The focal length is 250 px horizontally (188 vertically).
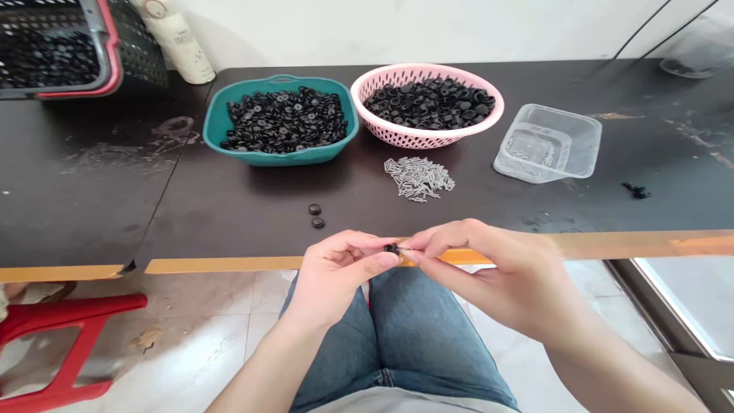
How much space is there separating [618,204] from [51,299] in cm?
150.5

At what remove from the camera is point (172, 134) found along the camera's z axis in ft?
1.290

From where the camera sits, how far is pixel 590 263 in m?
1.292

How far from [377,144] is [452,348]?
0.473 metres

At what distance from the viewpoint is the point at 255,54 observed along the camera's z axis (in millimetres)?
485

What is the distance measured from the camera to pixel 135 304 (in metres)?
0.890

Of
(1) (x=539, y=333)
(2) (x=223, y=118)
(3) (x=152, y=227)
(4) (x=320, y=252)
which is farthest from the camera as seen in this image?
(2) (x=223, y=118)

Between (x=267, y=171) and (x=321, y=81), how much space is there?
0.704ft

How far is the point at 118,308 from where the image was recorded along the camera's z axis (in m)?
0.826

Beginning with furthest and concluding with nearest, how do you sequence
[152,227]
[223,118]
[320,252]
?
[223,118]
[152,227]
[320,252]

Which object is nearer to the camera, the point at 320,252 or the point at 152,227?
the point at 320,252

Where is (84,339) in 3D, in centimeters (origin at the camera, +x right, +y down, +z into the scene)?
(-86.4, 53.7, 69.2)

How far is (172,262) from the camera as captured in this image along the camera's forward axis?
0.294 m

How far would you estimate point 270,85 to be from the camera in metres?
0.374

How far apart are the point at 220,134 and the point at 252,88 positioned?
13.3 cm

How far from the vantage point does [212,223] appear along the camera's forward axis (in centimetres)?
32.4

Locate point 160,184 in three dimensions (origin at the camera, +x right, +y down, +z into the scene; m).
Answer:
(-0.323, -0.045, 0.343)

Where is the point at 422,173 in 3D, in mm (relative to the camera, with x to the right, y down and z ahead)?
(82, -69, 392)

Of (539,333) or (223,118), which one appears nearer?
(539,333)

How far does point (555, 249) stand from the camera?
16.6 cm

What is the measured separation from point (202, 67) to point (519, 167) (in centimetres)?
64.8

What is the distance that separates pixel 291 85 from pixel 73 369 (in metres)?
1.164
